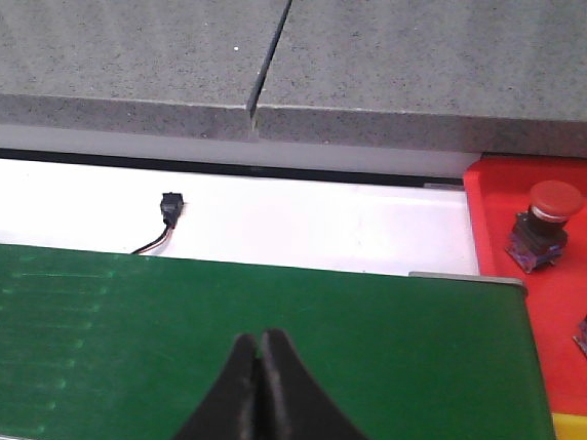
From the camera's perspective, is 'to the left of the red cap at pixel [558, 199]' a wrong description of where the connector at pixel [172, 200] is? No
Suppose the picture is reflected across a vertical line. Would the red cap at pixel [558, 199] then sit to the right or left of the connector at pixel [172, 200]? Left
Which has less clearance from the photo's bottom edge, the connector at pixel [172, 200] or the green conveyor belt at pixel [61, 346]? The green conveyor belt
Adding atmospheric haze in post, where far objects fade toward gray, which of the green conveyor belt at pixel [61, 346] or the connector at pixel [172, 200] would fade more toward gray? The connector
